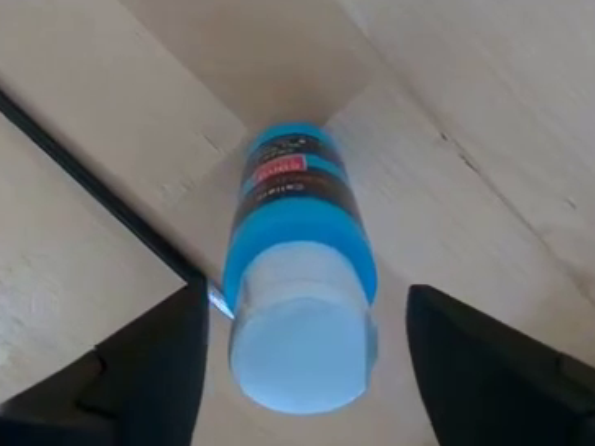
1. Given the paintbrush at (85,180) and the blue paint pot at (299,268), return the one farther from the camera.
The paintbrush
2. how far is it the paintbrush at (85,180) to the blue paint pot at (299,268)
0.11 m
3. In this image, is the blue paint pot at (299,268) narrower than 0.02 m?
No
